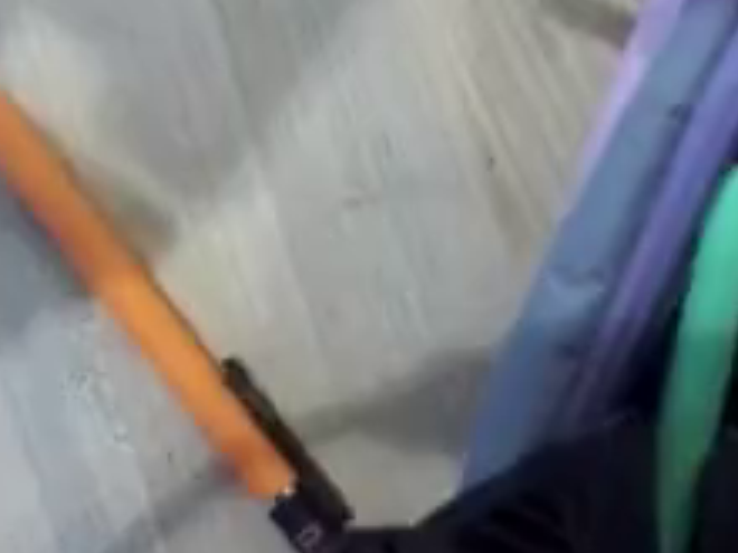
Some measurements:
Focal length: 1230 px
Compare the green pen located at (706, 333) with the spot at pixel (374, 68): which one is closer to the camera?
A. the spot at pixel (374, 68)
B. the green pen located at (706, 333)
B

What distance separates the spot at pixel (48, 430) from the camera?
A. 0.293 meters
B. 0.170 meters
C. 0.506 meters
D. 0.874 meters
A

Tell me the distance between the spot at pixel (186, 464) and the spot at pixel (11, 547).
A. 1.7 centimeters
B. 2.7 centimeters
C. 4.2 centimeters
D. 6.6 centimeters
C

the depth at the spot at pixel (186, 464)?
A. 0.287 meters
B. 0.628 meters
A

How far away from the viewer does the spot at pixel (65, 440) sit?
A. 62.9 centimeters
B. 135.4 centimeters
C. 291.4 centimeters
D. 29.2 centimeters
D

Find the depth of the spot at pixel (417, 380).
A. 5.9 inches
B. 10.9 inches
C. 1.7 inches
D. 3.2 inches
B

